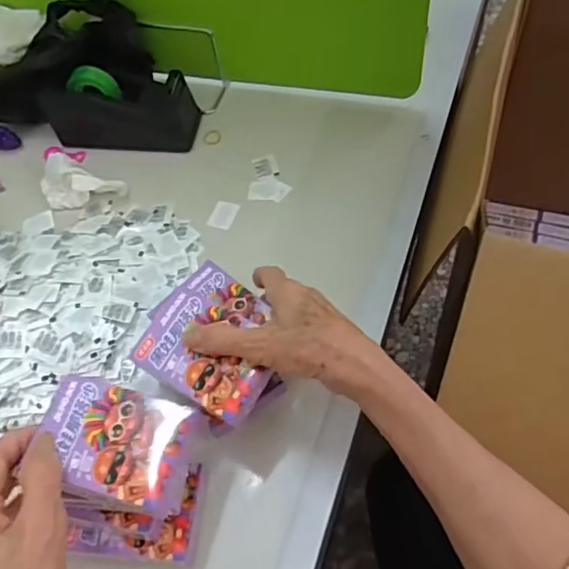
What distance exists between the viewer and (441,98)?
60.2 centimetres

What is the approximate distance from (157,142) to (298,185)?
0.164 meters

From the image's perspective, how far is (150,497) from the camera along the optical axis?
13.18 inches

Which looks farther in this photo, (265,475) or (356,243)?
(356,243)

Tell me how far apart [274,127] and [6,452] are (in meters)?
0.415

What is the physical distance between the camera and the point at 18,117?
615mm

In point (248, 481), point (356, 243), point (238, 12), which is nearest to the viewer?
point (248, 481)

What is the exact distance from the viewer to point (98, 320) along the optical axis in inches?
18.91

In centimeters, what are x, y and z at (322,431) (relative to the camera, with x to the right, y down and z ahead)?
(3.0, 11.5, 44.1)

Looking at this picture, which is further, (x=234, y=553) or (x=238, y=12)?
(x=238, y=12)

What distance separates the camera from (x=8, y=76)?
0.592 metres

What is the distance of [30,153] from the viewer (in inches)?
24.59

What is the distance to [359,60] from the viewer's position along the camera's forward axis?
69.8cm

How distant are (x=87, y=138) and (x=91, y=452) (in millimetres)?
377

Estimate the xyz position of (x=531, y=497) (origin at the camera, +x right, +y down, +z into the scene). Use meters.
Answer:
(0.139, 0.120, 0.317)

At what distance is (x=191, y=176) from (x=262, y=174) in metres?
0.075

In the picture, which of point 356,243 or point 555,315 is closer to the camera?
point 555,315

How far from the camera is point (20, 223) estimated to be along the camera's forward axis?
571mm

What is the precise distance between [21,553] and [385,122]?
49.9 centimetres

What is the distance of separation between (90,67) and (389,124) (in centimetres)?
30.8

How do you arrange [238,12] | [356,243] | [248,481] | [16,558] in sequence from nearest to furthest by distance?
[16,558] < [248,481] < [356,243] < [238,12]

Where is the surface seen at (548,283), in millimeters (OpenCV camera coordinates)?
(182, -1, 387)

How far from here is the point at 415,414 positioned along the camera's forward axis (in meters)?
0.328
